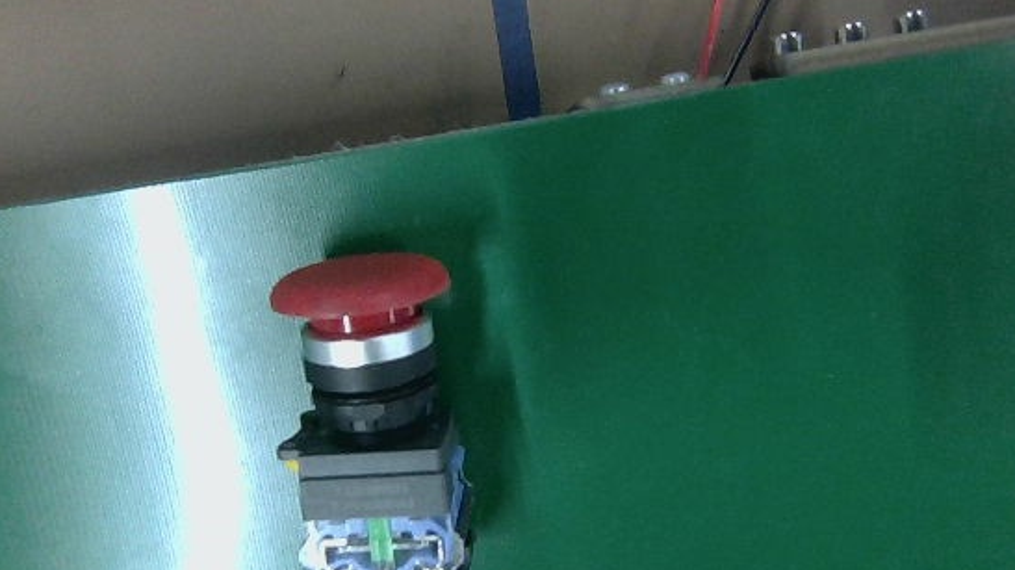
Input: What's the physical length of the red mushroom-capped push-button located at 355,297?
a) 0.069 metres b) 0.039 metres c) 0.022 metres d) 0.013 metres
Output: b) 0.039 metres
